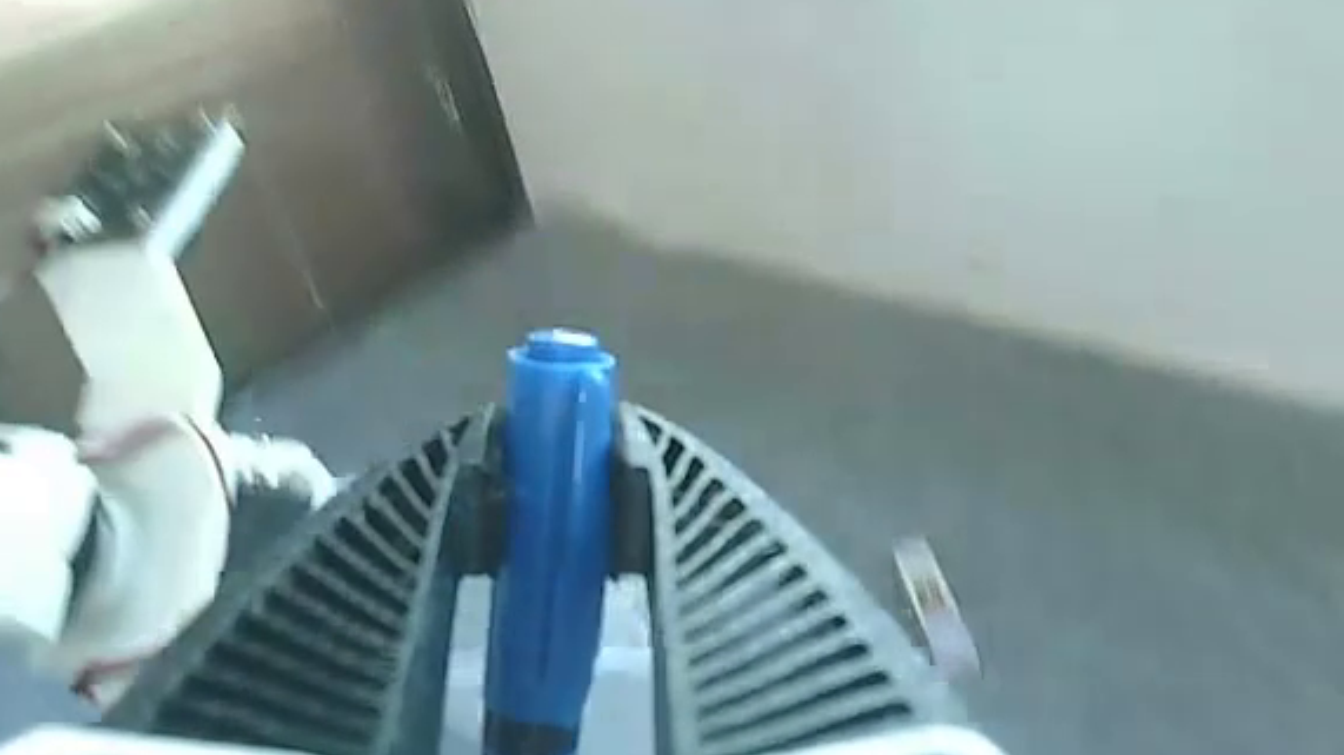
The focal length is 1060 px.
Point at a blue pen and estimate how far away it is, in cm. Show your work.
Location: (549, 542)
Edges: (505, 561), (615, 569)
Size in the image = √((615 − 505)² + (569 − 561)²) = 110 px
True size ≈ 1.3 cm
Distance from the camera = focal length × true size / size in the image = 1060 × 1.3 / 110 = 12.5 cm
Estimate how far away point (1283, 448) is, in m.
0.489
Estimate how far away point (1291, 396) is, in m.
0.516
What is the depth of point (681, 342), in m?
0.672
